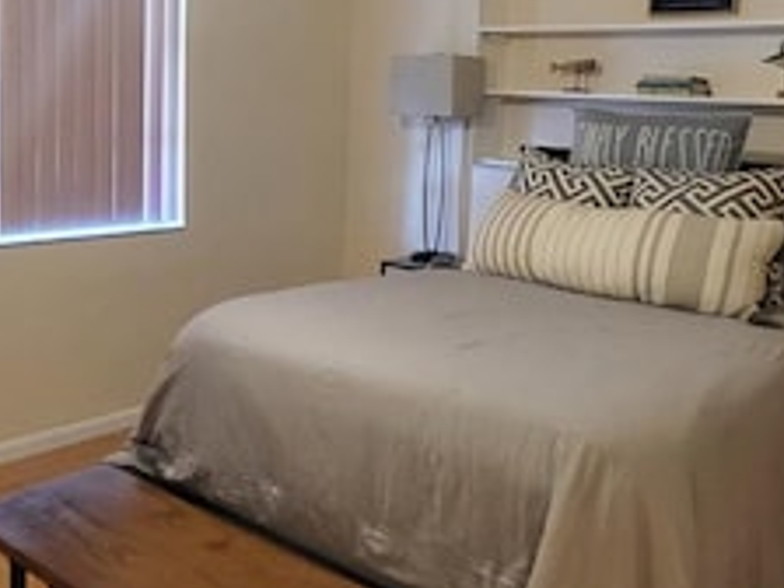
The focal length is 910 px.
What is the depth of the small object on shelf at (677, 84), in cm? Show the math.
Edges: (634, 85), (711, 87)
Physical size: about 28.9 cm
Apparent size = sqrt((711 - 634)^2 + (87 - 85)^2) = 77 px
Depth = focal length * physical size / apparent size = 910 * 28.9 / 77 = 341.5 cm
